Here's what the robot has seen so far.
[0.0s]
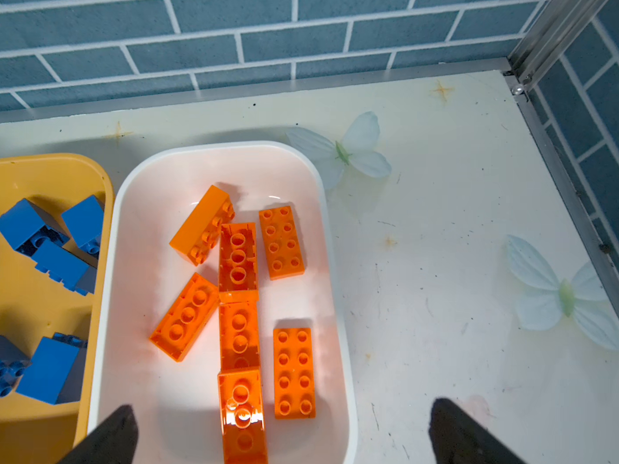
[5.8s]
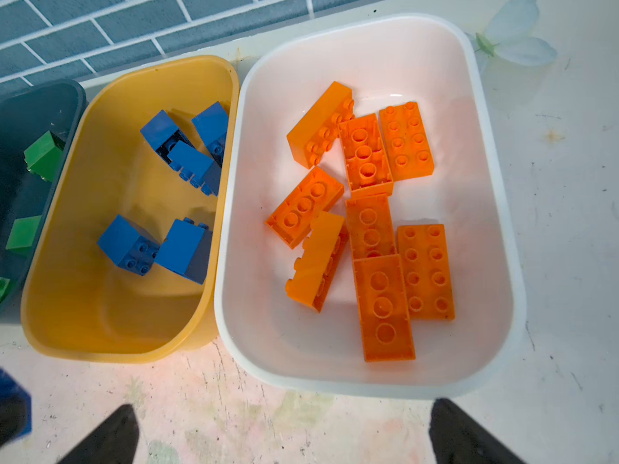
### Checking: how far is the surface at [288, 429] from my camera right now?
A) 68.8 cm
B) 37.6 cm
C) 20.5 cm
C

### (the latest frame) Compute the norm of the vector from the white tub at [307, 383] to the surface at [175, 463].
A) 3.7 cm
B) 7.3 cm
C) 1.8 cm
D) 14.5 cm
D

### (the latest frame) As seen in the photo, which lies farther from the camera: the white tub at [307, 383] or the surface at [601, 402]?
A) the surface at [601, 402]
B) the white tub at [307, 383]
A

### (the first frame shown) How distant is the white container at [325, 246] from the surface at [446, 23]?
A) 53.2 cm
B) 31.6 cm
B

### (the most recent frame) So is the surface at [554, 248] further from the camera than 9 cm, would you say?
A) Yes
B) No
A

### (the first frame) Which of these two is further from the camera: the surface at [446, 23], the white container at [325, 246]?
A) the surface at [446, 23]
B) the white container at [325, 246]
A

